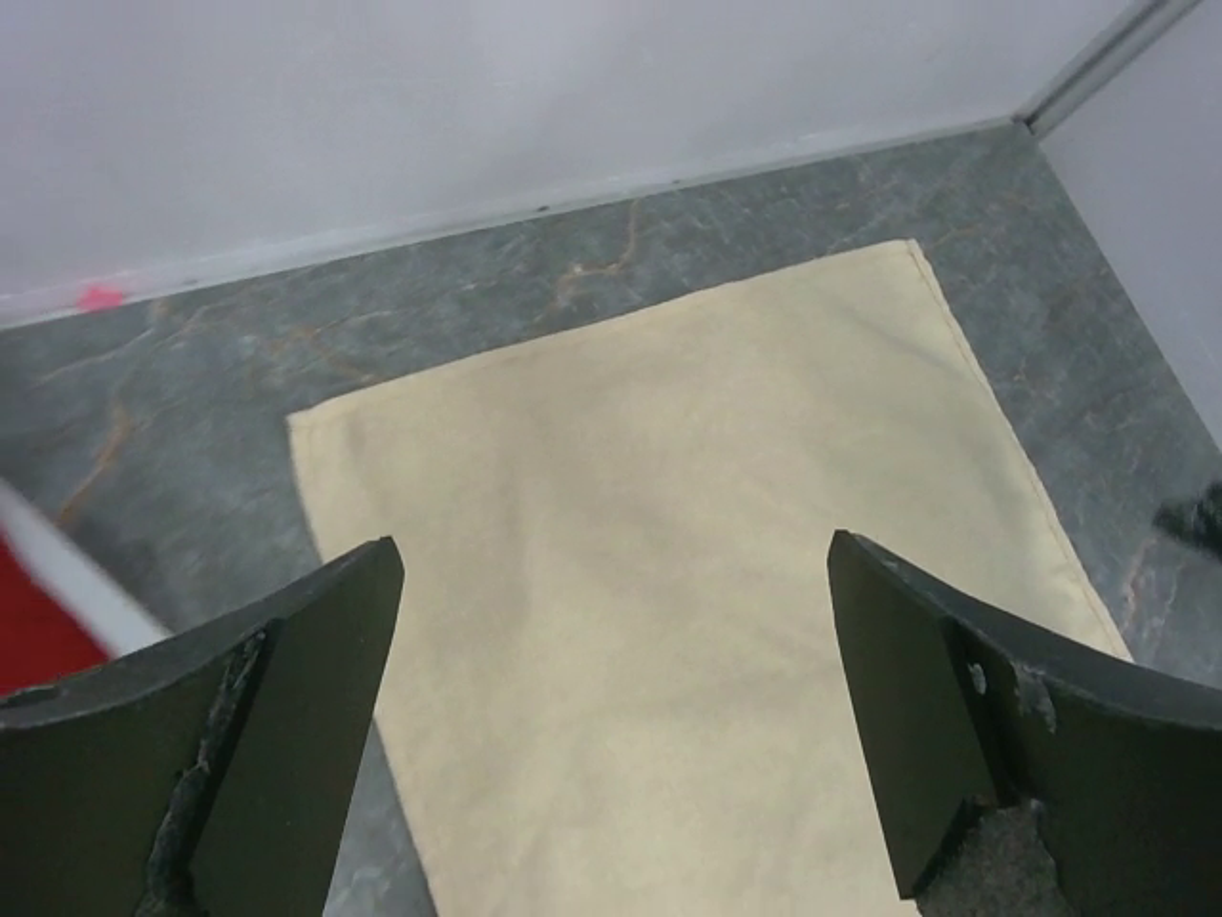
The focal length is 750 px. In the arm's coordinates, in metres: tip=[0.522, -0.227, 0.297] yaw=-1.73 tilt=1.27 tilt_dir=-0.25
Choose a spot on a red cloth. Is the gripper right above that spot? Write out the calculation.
Red cloth: pixel (44, 644)
Spot straight below the gripper: (476, 679)
Error right in the picture: about -0.166 m
Error up in the picture: about 0.001 m
Picture right, in the arm's axes = (cos(yaw), sin(yaw)) = (cos(-1.73), sin(-1.73)) = (-0.159, -0.987)
Picture up, in the arm's axes = (-sin(yaw), cos(yaw)) = (0.987, -0.159)
Move = error right * picture right + error up * picture up = -0.166 * (-0.159, -0.987) + 0.001 * (0.987, -0.159) = (0.027, 0.164) m
Target = tip + move = (0.522, -0.227) + (0.027, 0.164) = (0.549, -0.063) m
Distance to move = sqrt(0.027^2 + 0.164^2) = 0.166 m
Lined up (within 0.02 m)? 0.166 >= 0.02, so no
